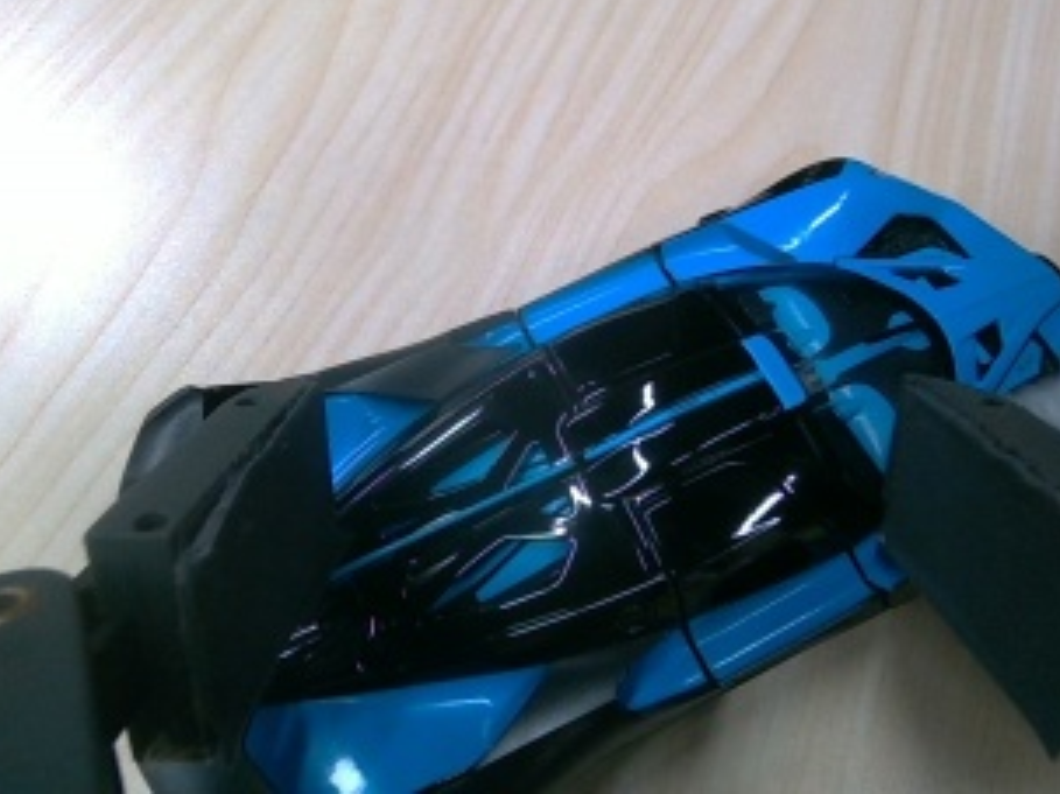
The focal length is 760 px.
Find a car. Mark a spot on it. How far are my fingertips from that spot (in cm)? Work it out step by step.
Where the fingertips would meet: pixel (600, 425), depth ≈ 11.4 cm
Car: pixel (610, 456), depth ≈ 9.3 cm
Ahead = object depth − fingertip depth = 9.3 − 11.4 = -2.1 cm
Right of the fingertips ≈ 0.0 cm
Down from the fingertips ≈ 0.3 cm
Straight-line distance = √(ahead² + right² + down²) = √((-2.1)² + 0.0² + 0.3²) = 2.1 cm
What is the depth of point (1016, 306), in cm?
10.4
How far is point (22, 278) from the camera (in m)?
0.158
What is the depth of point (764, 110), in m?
0.170
